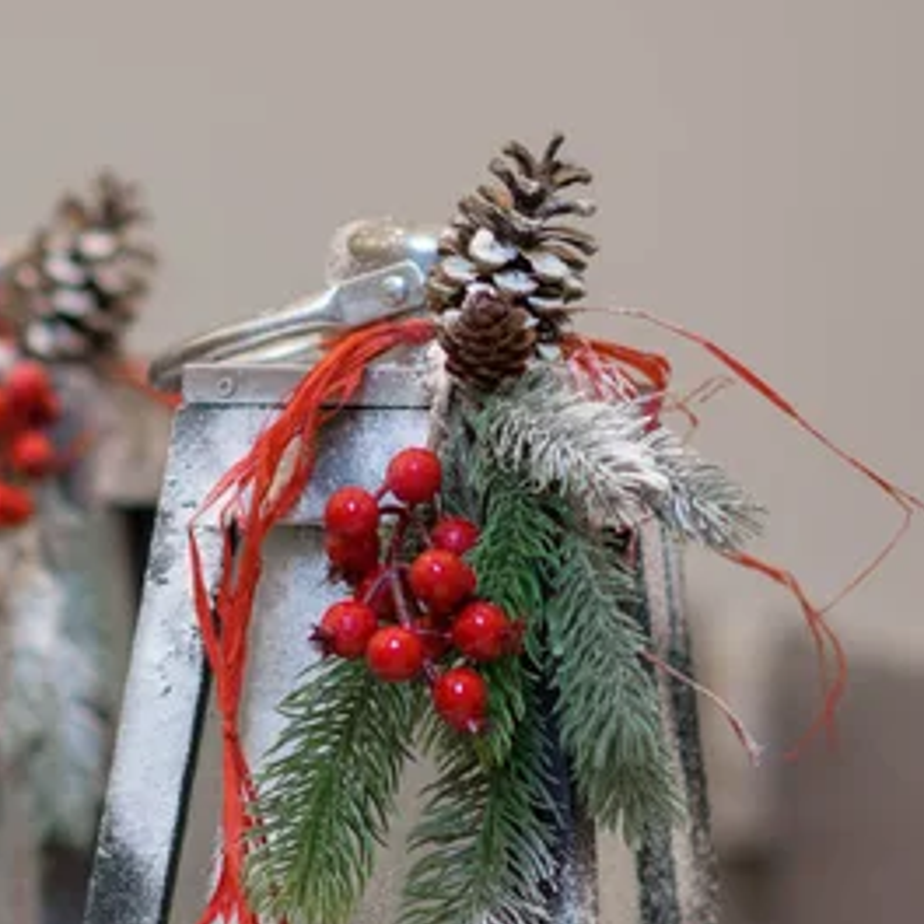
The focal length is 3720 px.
The nearer to the camera, of the pine cone at [519, 243] and the spot at [110, 365], is the pine cone at [519, 243].
A string stretched from the red ribbon at [229, 901] to the spot at [110, 365] would measure 26 centimeters.
The distance of the pine cone at [519, 243] from the spruce sprig at [470, 922] is about 13 centimeters.
In camera coordinates, the red ribbon at [229, 901] has a depth of 70 centimeters.
In this image, the depth of the spruce sprig at [470, 922] is roughly 68 centimeters.
The camera sees the spot at [509, 904] at a depth of 68 centimeters.
